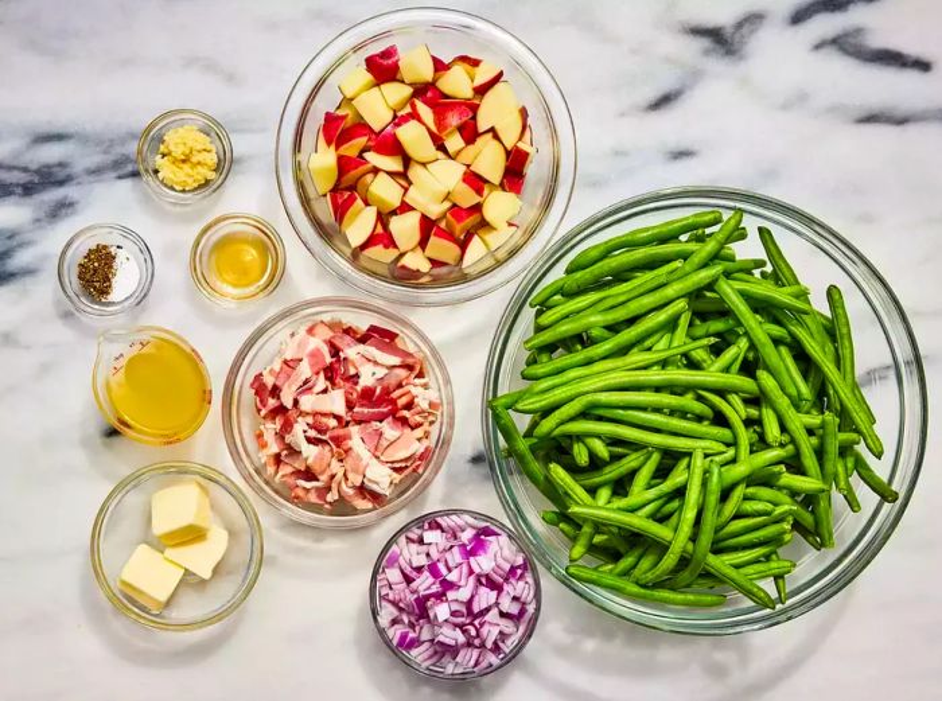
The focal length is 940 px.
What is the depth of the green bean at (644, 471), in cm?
51.8
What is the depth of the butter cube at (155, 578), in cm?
60.8
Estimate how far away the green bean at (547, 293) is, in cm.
54.3
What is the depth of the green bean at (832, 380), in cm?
51.9
